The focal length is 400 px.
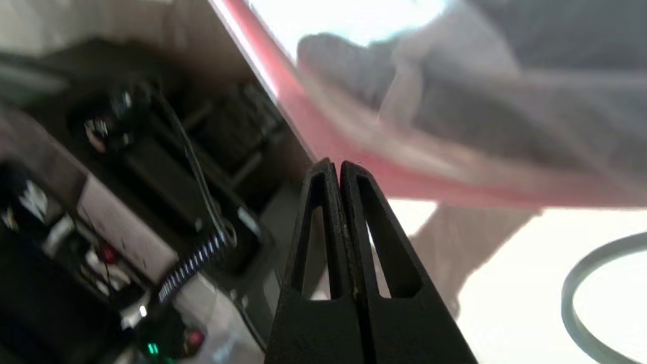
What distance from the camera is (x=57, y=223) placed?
1.728 feet

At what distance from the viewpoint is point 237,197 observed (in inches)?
15.07

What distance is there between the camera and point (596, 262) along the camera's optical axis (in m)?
0.443

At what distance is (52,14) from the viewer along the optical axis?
61.2 centimetres

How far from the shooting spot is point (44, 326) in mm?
341

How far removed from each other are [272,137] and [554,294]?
39.1 centimetres

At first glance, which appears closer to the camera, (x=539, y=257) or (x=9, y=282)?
(x=9, y=282)

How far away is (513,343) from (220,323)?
1.434 feet

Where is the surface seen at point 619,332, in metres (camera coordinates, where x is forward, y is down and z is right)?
(0.487, 0.181, 0.354)

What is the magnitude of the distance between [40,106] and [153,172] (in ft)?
0.330

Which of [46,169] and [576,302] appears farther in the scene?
[576,302]

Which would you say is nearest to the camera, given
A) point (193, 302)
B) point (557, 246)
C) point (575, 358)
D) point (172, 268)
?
point (172, 268)

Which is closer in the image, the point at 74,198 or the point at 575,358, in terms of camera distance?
the point at 74,198

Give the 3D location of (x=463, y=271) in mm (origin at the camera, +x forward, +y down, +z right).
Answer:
(544, 121, 187)

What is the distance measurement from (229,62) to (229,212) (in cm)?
22.8

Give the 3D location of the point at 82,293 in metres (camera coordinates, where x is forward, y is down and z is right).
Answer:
(0.382, 0.110, -0.238)

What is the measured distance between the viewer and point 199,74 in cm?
54.4

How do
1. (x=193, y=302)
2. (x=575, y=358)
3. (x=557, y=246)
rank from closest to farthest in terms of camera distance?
(x=193, y=302) → (x=557, y=246) → (x=575, y=358)

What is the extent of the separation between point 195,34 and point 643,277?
582 millimetres

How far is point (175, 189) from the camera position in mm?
336

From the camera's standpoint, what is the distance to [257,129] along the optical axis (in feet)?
1.388

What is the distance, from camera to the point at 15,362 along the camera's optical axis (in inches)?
12.04

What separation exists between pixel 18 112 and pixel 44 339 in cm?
19.4
